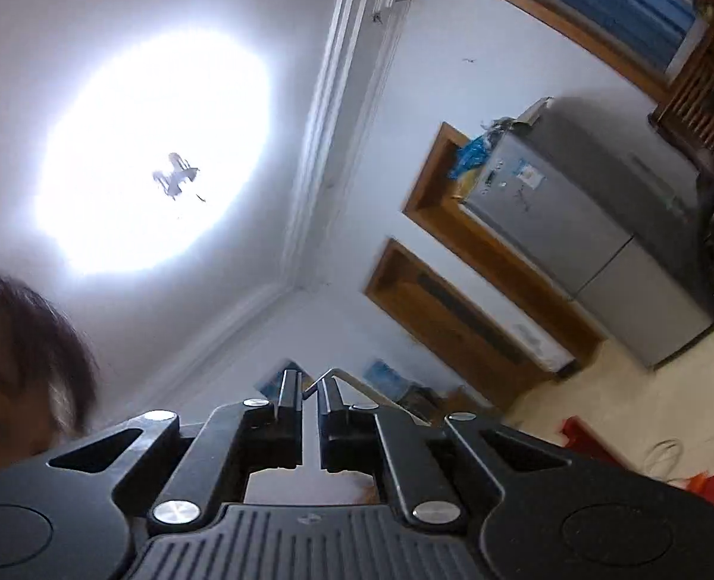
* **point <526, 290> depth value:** 2.63 m
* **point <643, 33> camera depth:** 1.60 m
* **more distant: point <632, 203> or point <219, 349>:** point <219, 349>
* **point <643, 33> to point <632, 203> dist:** 0.91 m
